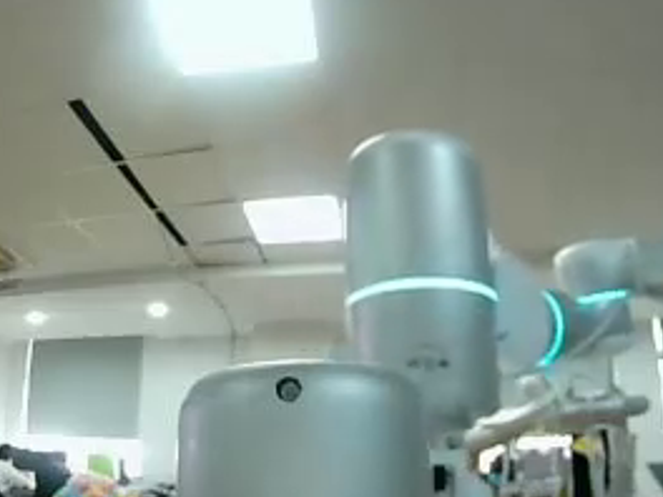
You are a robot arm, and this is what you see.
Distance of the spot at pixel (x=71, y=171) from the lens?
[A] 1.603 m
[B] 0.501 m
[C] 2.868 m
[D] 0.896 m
C
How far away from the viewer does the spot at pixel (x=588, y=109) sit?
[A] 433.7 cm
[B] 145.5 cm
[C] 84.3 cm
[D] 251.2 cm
D
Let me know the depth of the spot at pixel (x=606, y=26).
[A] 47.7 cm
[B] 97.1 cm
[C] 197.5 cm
C
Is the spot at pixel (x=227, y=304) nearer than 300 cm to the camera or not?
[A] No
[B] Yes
A
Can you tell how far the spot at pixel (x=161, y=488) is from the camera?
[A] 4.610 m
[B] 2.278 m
A
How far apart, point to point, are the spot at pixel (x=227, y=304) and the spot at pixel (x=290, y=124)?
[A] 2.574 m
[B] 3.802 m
A
